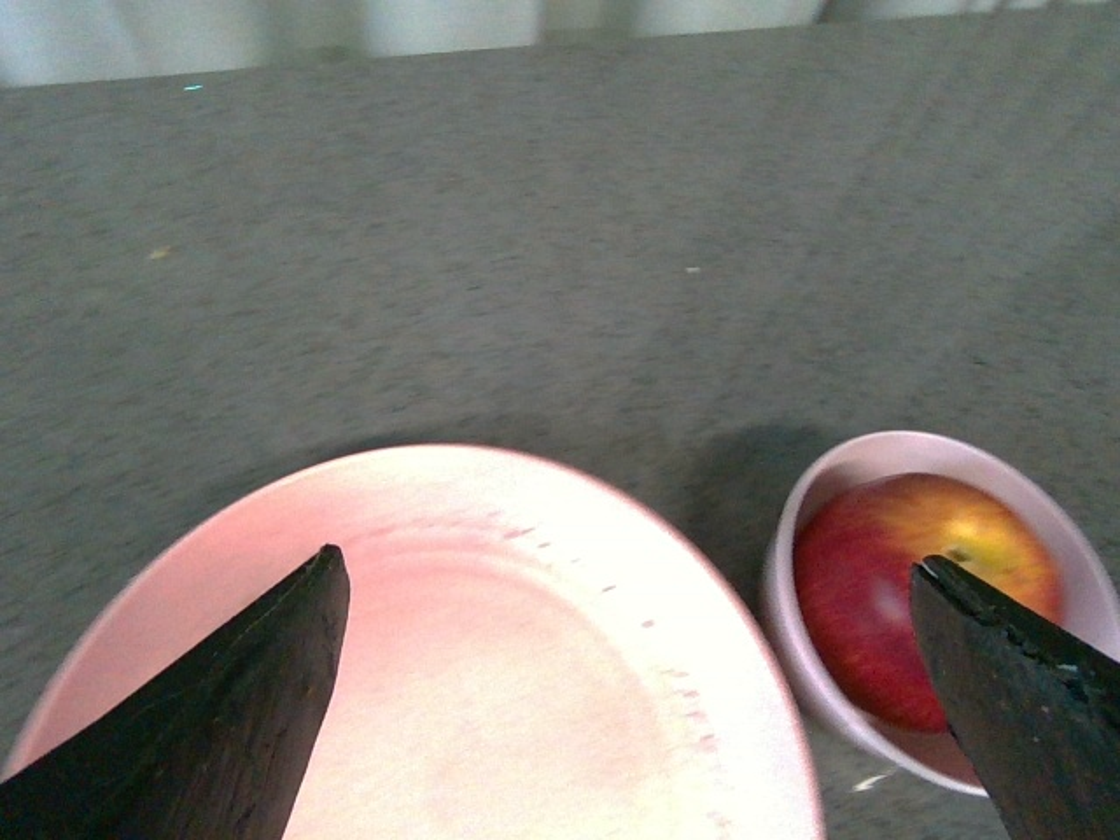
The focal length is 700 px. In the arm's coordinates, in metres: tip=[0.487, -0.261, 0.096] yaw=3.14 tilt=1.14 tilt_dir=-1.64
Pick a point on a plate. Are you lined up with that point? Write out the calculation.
Plate: pixel (553, 674)
Where the gripper would land if it went straight down: (501, 762)
Gap right in the picture ≈ 0.015 m
Gap up in the picture ≈ 0.027 m
Picture right, in the arm's axes = (cos(yaw), sin(yaw)) = (cos(3.14), sin(3.14)) = (-1.000, 0.002)
Picture up, in the arm's axes = (-sin(yaw), cos(yaw)) = (-0.002, -1.000)
Move = gap right × picture right + gap up × picture up = 0.015 × (-1.000, 0.002) + 0.027 × (-0.002, -1.000) = (-0.015, -0.027) m
Goal = tip + move = (0.487, -0.261) + (-0.015, -0.027) = (0.472, -0.288) m
Length of the move = √((-0.015)² + (-0.027)²) = 0.031 m
Lined up (within 0.02 m)? 0.031 ≥ 0.02, so no
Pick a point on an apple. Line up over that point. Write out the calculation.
Apple: pixel (858, 550)
Where the gripper would land if it went straight down: (501, 762)
Gap right in the picture ≈ 0.104 m
Gap up in the picture ≈ 0.056 m
Picture right, in the arm's axes = (cos(yaw), sin(yaw)) = (cos(3.14), sin(3.14)) = (-1.000, 0.002)
Picture up, in the arm's axes = (-sin(yaw), cos(yaw)) = (-0.002, -1.000)
Move = gap right × picture right + gap up × picture up = 0.104 × (-1.000, 0.002) + 0.056 × (-0.002, -1.000) = (-0.104, -0.056) m
Goal = tip + move = (0.487, -0.261) + (-0.104, -0.056) = (0.383, -0.317) m
Length of the move = √((-0.104)² + (-0.056)²) = 0.118 m
Lined up before moving (within 0.02 m)? 0.118 ≥ 0.02, so no
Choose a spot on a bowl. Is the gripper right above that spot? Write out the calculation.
Bowl: pixel (884, 454)
Where the gripper would land if it went straight down: (501, 762)
Gap right in the picture ≈ 0.129 m
Gap up in the picture ≈ 0.099 m
Picture right, in the arm's axes = (cos(yaw), sin(yaw)) = (cos(3.14), sin(3.14)) = (-1.000, 0.002)
Picture up, in the arm's axes = (-sin(yaw), cos(yaw)) = (-0.002, -1.000)
Move = gap right × picture right + gap up × picture up = 0.129 × (-1.000, 0.002) + 0.099 × (-0.002, -1.000) = (-0.129, -0.099) m
Goal = tip + move = (0.487, -0.261) + (-0.129, -0.099) = (0.358, -0.360) m
Length of the move = √((-0.129)² + (-0.099)²) = 0.163 m
Lined up (within 0.02 m)? 0.163 ≥ 0.02, so no
